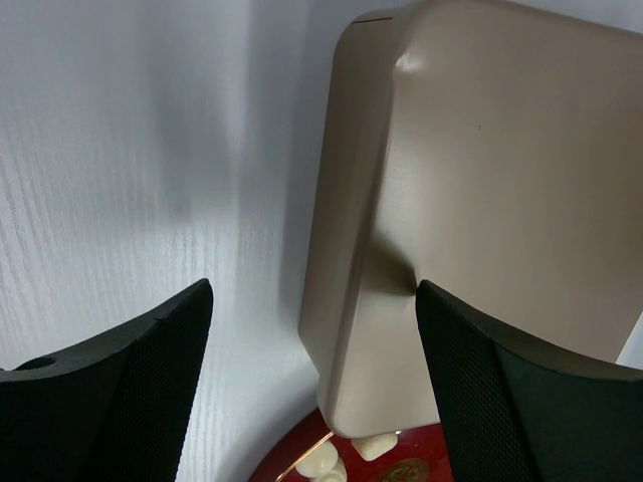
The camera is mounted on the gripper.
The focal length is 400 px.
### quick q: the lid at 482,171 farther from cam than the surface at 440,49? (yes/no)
yes

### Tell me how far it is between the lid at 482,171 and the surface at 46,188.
The distance separating the lid at 482,171 and the surface at 46,188 is roughly 16.3 cm.

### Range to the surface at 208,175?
In camera coordinates, the surface at 208,175 has a depth of 17.1 cm.

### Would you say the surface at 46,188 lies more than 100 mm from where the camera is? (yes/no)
yes

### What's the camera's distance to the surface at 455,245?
From the lens, the surface at 455,245 is about 15.1 cm away.

